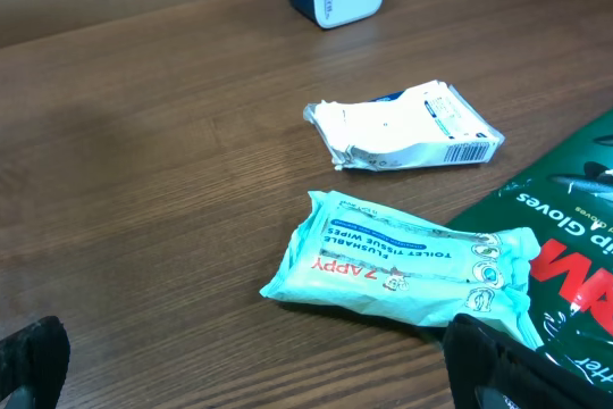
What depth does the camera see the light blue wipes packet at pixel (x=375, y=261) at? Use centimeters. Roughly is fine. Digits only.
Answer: 18
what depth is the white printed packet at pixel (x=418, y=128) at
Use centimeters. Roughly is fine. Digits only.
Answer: 27
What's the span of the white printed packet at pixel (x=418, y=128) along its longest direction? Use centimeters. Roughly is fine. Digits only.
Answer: 12
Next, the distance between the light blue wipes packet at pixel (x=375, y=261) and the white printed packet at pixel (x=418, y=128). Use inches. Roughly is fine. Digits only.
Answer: 5
